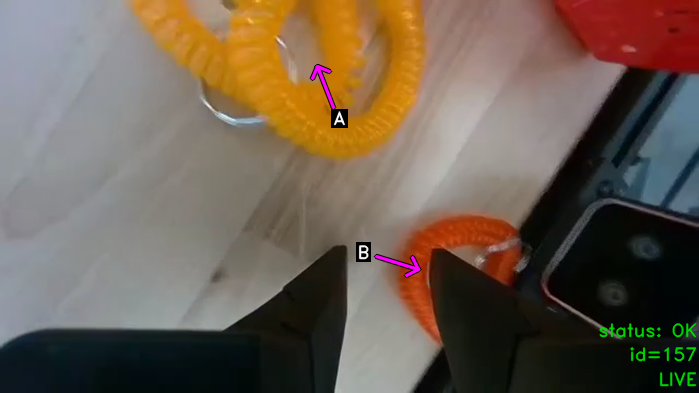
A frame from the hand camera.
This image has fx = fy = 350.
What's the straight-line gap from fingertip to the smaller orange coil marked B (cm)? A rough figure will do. 2 centimeters.
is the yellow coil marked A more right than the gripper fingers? No.
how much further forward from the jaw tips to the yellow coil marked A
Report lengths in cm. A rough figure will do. 1 centimeter.
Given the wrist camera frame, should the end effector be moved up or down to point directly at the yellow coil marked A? Up.
